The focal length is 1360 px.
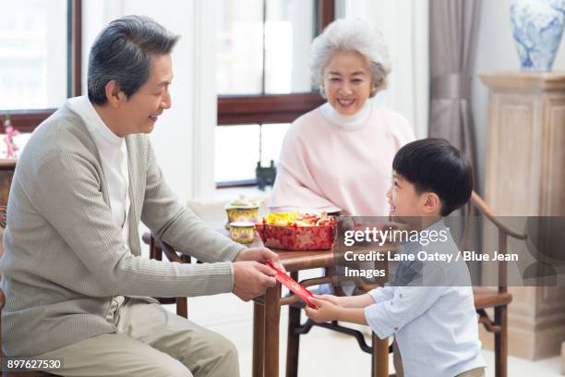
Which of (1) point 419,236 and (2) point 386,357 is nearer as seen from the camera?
(1) point 419,236

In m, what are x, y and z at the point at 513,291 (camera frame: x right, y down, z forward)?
(1.05, 0.47, 6.18)

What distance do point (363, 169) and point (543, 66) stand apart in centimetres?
129

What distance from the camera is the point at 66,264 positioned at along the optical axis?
3.49 m

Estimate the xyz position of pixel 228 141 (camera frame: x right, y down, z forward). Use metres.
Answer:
(-0.26, -0.22, 6.53)

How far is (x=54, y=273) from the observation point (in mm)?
3482

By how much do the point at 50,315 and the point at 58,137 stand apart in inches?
18.0

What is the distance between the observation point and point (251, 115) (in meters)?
6.55

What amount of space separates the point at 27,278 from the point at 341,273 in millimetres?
1112

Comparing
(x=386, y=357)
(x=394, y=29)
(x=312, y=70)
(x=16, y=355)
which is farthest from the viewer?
(x=394, y=29)

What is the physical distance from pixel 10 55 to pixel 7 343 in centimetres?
239

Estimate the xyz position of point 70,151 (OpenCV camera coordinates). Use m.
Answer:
(-0.54, -0.10, 3.46)

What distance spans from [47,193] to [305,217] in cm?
101

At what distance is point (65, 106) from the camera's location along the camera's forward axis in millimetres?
3632

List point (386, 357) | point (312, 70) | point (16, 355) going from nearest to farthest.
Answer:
1. point (16, 355)
2. point (386, 357)
3. point (312, 70)

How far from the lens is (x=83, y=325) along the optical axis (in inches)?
139

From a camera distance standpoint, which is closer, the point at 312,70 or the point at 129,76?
the point at 129,76

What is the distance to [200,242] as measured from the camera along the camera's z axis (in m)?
4.09

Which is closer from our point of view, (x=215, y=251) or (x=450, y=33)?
(x=215, y=251)

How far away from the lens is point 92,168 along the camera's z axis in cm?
353

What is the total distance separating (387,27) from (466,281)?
3195 mm

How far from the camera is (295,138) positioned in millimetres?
5202

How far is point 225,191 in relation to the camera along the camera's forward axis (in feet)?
21.3
